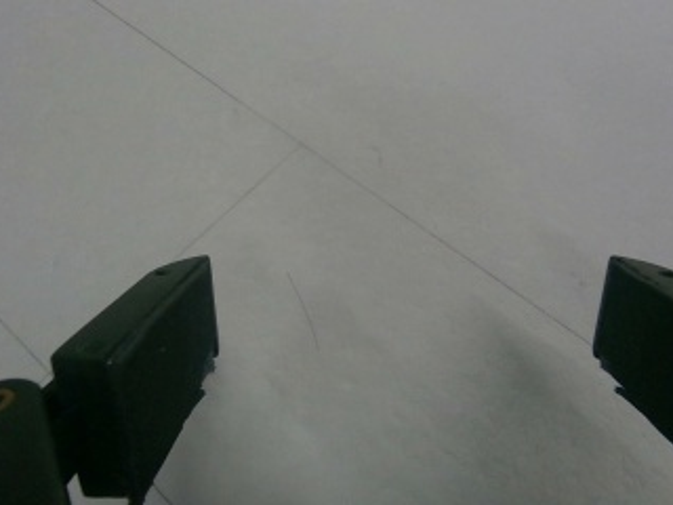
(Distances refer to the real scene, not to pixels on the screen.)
direct distance the point at (135, 95)–the point at (388, 196) ... 93 mm
distance from camera to the point at (226, 331) ... 125 mm
foreground pick, the point at (596, 224) vs the point at (560, 49) ... The point at (596, 224)
